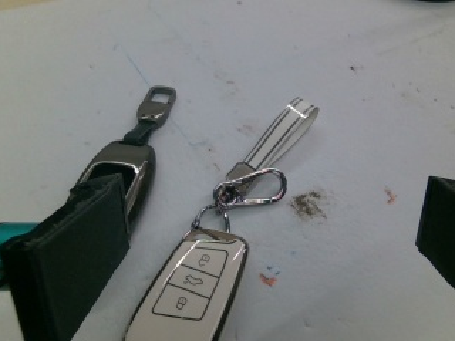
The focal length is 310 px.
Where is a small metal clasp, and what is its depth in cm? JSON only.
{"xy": [155, 104], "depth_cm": 22.6}
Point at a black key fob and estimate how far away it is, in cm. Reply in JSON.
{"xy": [117, 166], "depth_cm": 17.7}
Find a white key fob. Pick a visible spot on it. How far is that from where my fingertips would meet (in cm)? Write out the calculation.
Where the fingertips would meet: pixel (268, 191), depth ≈ 11.4 cm
White key fob: pixel (185, 291), depth ≈ 13.4 cm
Ahead = object depth − fingertip depth = 13.4 − 11.4 = 2.0 cm
Right of the fingertips ≈ -3.4 cm
Down from the fingertips ≈ 4.5 cm
Total distance = √(ahead² + right² + down²) = √(2.0² + (-3.4)² + 4.5²) = 6.0 cm
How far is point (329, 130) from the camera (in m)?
0.231
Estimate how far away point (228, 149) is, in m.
0.214
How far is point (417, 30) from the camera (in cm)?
32.9
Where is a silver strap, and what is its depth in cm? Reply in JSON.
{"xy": [282, 135], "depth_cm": 20.4}
